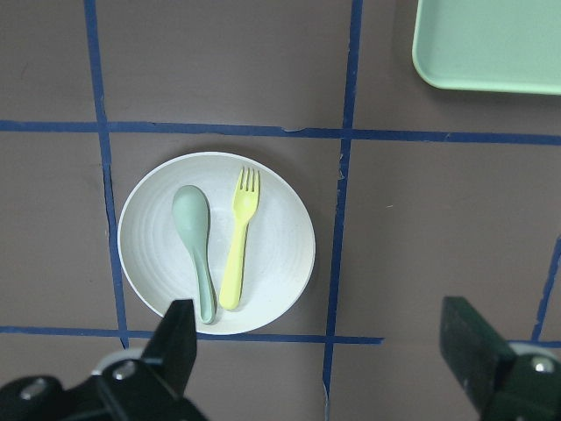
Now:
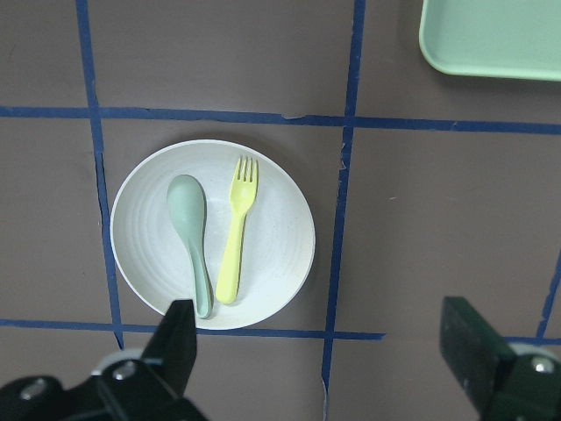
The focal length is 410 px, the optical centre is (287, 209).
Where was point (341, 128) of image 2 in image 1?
[339, 140]
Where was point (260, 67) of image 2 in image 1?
[261, 83]
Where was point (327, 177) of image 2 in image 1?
[326, 187]
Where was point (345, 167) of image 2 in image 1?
[344, 176]
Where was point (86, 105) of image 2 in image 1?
[95, 120]
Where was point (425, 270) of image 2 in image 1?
[422, 276]
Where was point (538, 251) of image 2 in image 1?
[531, 256]
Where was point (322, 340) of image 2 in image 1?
[322, 345]
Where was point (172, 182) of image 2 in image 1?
[177, 193]
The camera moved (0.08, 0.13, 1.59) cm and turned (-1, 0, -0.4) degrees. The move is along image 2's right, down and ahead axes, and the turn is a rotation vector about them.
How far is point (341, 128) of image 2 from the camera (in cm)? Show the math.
In image 1: (339, 140)
Lens distortion: small
With the camera's turn undone = (339, 140) rotated by (1, 0, 0.4) degrees = (340, 133)
Parallax in y = 133 - 128 = 5 px, too small to triangulate
Depth ≈ 38.7 cm
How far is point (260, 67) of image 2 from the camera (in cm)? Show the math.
In image 1: (261, 83)
Lens distortion: small
With the camera's turn undone = (261, 83) rotated by (1, 0, 0.4) degrees = (262, 75)
Parallax in y = 75 - 67 = 8 px, too small to triangulate
Depth ≈ 36.9 cm
